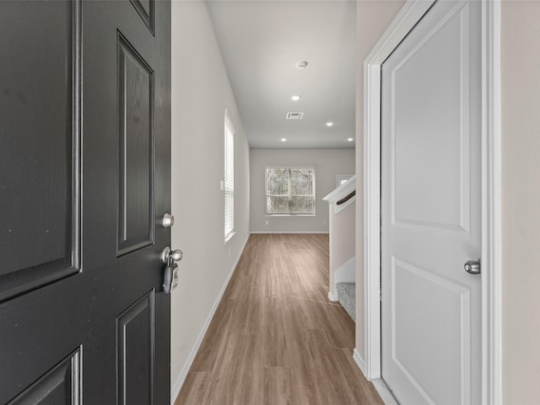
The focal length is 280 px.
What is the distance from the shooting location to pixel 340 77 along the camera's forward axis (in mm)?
3824

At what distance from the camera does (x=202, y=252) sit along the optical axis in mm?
2235

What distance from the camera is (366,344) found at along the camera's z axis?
1.71 m

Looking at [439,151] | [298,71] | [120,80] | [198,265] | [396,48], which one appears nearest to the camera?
[120,80]

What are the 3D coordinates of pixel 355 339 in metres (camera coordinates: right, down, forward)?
(0.64, 1.04, 2.15)

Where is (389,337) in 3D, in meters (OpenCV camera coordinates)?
(0.67, 0.76, 1.60)

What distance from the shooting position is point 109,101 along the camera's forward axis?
0.61 meters

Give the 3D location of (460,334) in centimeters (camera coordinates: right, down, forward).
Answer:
(71, 49, 107)

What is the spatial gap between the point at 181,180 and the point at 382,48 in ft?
4.40

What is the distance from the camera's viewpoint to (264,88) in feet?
13.7

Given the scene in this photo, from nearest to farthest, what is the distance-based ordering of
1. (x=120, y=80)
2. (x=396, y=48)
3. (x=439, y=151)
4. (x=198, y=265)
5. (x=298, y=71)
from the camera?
(x=120, y=80) < (x=439, y=151) < (x=396, y=48) < (x=198, y=265) < (x=298, y=71)

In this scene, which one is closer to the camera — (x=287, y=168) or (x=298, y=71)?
(x=298, y=71)

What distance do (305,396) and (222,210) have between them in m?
2.24

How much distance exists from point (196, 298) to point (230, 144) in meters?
2.83

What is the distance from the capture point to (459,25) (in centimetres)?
106

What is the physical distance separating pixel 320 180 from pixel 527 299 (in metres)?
8.52

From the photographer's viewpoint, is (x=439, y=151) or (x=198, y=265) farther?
(x=198, y=265)

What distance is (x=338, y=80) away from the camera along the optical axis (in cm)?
392

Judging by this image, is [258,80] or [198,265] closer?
[198,265]

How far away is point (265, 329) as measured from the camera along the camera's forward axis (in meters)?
2.35

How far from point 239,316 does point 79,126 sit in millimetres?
2420

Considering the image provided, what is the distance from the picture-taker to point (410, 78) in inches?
54.5

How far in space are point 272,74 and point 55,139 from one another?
11.8ft
